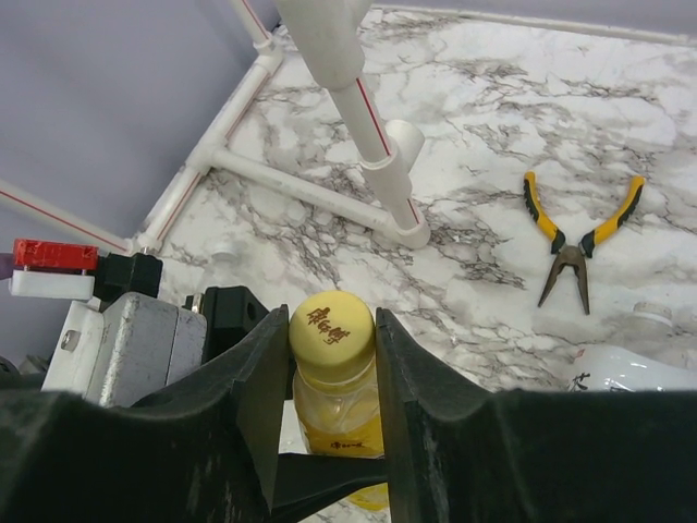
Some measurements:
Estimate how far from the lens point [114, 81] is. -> 59.7 centimetres
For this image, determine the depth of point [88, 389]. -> 10.1 centimetres
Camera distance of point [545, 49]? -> 52.9 centimetres
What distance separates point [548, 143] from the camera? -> 48.1 centimetres
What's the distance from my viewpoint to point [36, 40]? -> 50.9 centimetres
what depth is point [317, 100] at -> 63.5 centimetres
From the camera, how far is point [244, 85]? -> 66.6 centimetres
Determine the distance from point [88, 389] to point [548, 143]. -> 50.4 centimetres
